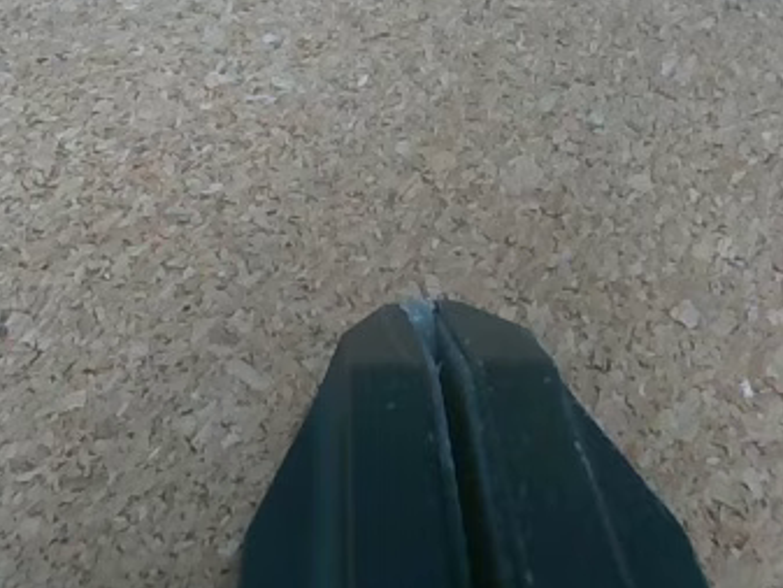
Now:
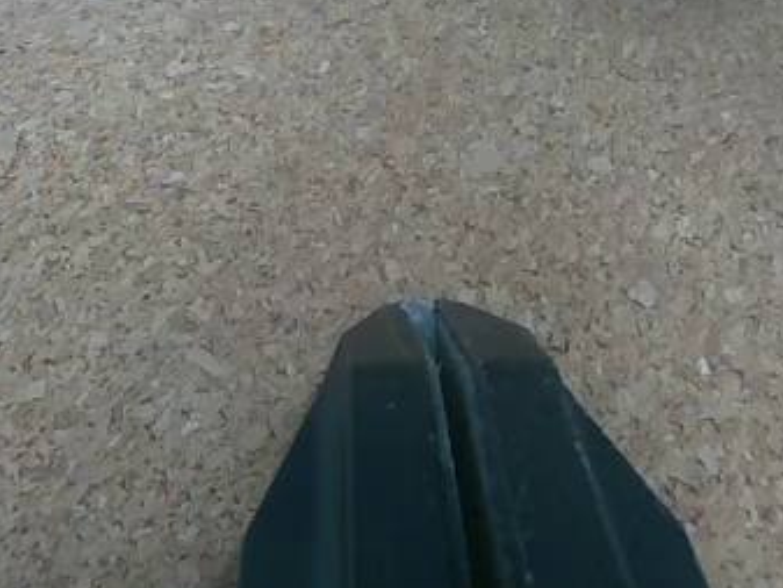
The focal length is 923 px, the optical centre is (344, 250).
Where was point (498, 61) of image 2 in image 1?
[537, 77]
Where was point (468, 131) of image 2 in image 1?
[507, 146]
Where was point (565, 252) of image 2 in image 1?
[606, 270]
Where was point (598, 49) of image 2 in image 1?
[637, 67]
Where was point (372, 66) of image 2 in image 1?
[411, 80]
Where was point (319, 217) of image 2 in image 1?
[359, 230]
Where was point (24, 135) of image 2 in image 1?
[64, 144]
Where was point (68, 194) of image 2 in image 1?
[108, 203]
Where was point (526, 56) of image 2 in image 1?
[565, 73]
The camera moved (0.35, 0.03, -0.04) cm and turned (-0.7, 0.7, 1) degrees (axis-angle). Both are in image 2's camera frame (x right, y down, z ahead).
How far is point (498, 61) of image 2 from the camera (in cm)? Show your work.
Match in image 1: (537, 77)
Lens distortion: small
Without the rotation = (537, 77) rotated by (0.7, -0.7, -1) degrees = (523, 62)
Disparity in x = 523 − 498 = 25 px
Pixels from centre = 523 − 344 = 179 px
Depth = (focal length × move right − pixels from centre × move ahead) ÷ disparity = (923 × 0.35 − 179 × (-0.04)) ÷ 25 = (323.05 − (-7.16)) ÷ 25 = 330.21 ÷ 25 = 13.2 cm
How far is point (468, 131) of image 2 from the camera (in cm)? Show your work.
Match in image 1: (507, 146)
Lens distortion: small
Without the rotation = (507, 146) rotated by (0.7, -0.7, -1) degrees = (494, 132)
Disparity in x = 494 − 468 = 26 px
Pixels from centre = 494 − 344 = 150 px
Depth = (focal length × move right − pixels from centre × move ahead) ÷ disparity = (923 × 0.35 − 150 × (-0.04)) ÷ 26 = (323.05 − (-6)) ÷ 26 = 329.05 ÷ 26 = 12.7 cm
